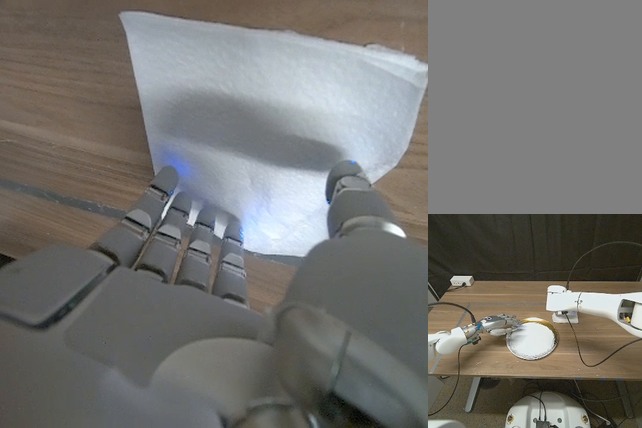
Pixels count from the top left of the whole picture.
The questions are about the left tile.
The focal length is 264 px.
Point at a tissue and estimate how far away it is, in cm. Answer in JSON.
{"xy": [275, 132], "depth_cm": 14.7}
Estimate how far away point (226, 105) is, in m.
0.145
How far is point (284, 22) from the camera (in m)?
0.112
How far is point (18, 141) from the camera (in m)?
0.239
